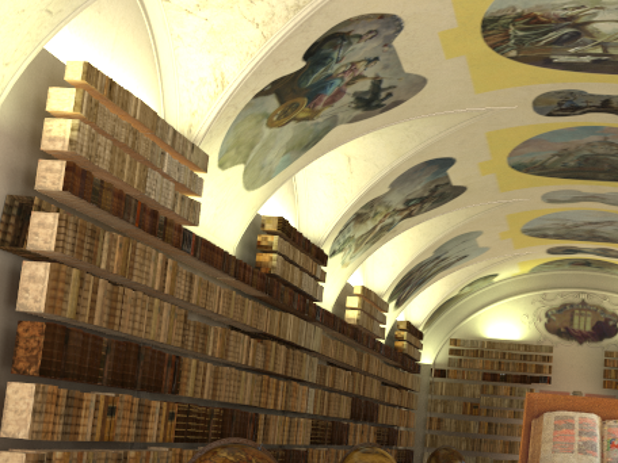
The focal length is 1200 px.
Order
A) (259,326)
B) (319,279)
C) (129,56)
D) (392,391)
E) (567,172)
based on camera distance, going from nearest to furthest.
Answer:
1. (129,56)
2. (259,326)
3. (319,279)
4. (567,172)
5. (392,391)

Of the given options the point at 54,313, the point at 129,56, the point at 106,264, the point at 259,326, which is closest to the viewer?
the point at 54,313

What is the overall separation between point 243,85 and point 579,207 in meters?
15.9

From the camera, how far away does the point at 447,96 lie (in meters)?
19.4

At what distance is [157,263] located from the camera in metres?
13.8

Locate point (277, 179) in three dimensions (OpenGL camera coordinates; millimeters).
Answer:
(-480, 807, -18758)

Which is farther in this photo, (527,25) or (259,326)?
(259,326)

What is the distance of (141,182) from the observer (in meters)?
13.1

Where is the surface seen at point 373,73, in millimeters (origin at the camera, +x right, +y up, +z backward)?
(933, 2280, -17357)

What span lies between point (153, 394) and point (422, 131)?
26.3 feet

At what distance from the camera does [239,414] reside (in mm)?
17339

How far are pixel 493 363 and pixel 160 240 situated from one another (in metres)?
26.2

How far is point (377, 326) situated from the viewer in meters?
29.0

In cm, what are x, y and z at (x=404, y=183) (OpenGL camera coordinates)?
(188, 95, -2358)

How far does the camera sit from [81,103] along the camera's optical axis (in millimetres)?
11522

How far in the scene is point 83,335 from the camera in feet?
38.9

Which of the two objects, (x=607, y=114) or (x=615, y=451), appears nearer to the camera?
(x=615, y=451)

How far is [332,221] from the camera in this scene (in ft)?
75.2

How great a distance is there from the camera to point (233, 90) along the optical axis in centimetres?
1524

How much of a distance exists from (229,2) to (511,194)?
1417 centimetres

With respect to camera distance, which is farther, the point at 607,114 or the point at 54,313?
the point at 607,114

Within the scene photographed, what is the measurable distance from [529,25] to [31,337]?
8.76 meters

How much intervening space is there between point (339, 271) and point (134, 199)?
42.0 feet
